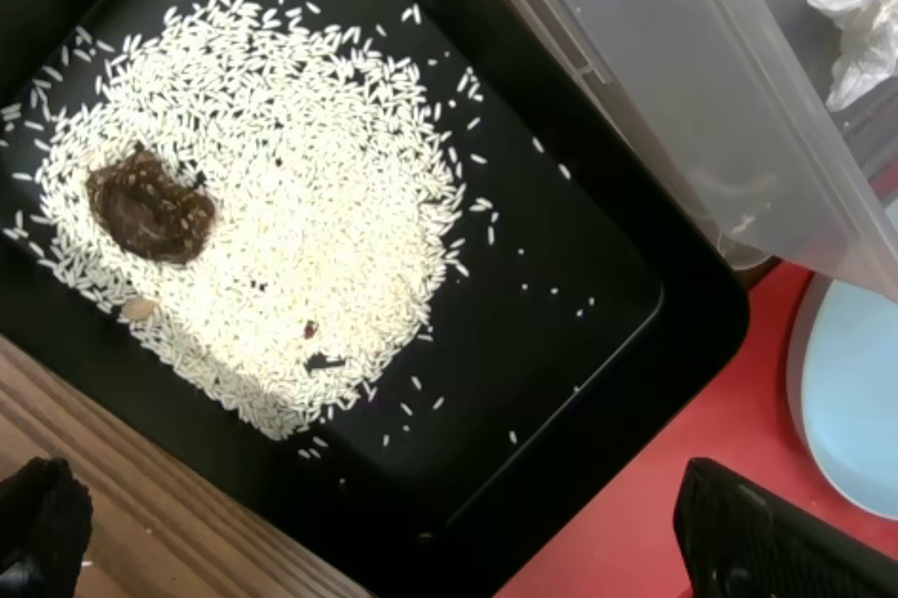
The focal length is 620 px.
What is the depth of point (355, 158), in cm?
23.6
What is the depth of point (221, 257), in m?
0.236
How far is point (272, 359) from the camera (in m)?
0.249
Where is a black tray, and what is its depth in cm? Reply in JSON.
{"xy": [433, 509], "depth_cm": 28.3}
